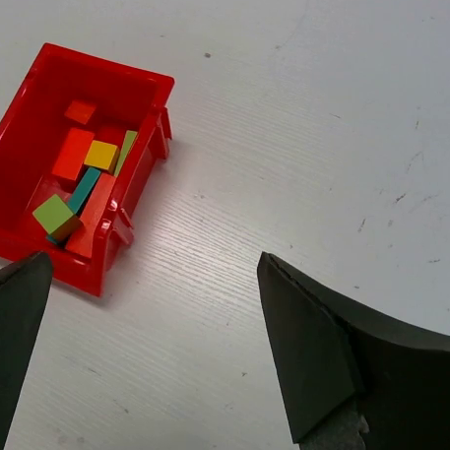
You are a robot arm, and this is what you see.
Left or right of the gripper: the orange bar located at 77,144?
A) left B) right
A) left
What's the distance from my viewpoint to the orange bar located at 77,144?
A) 27 inches B) 14 inches
B) 14 inches
left shift needed to align gripper with the teal bar located at 84,189?
A) Yes B) No
A) Yes
how far to the red plastic bin located at 9,181 from the fingertips
A) 9 inches B) 19 inches C) 39 inches
A) 9 inches
right of the claw: the small yellow wooden cube located at 101,157?
A) Yes B) No
B) No
What distance along the pointing axis separates the jaws from the teal bar located at 84,189?
A) 13 inches B) 9 inches C) 6 inches D) 4 inches
C) 6 inches
